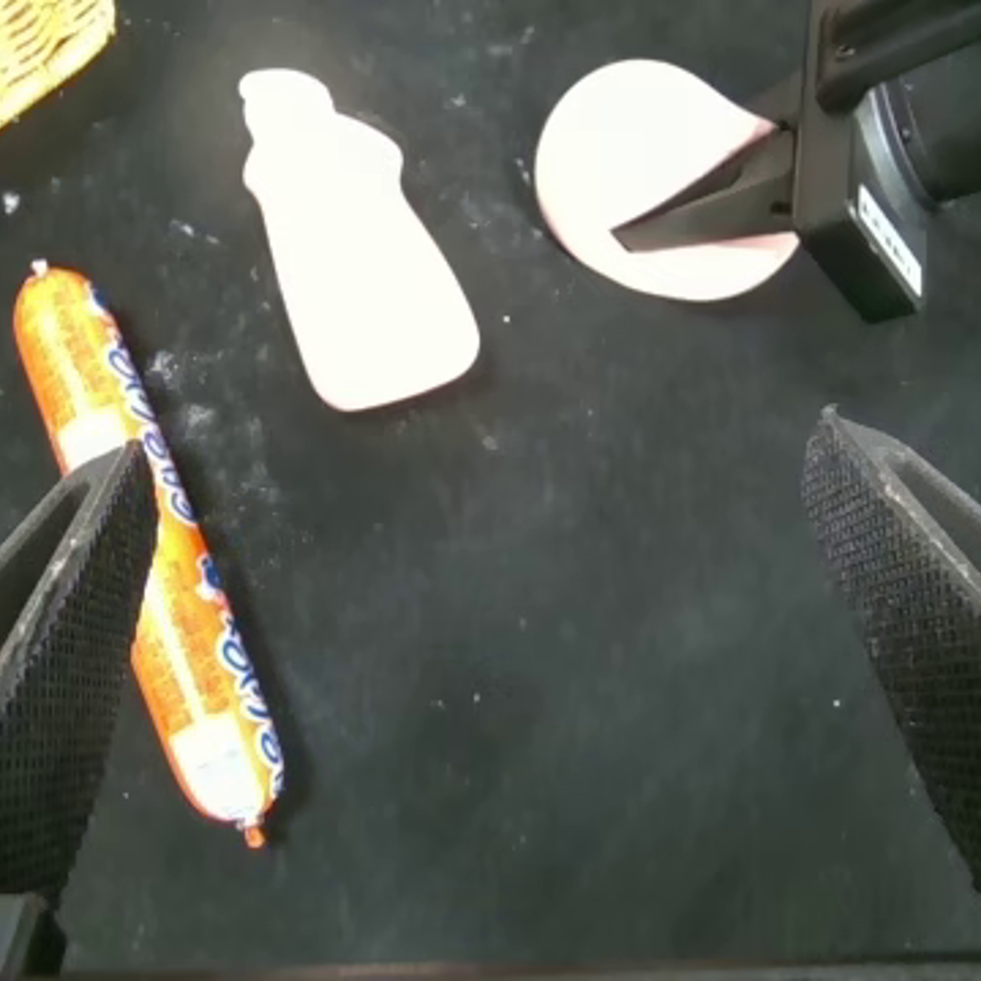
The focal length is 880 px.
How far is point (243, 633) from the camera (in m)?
0.257
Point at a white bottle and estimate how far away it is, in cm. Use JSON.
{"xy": [380, 312], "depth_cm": 26.7}
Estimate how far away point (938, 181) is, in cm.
24.0
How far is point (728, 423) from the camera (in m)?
0.306
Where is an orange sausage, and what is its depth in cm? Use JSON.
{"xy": [192, 655], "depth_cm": 23.0}
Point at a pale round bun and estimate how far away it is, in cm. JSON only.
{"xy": [647, 126], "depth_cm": 30.5}
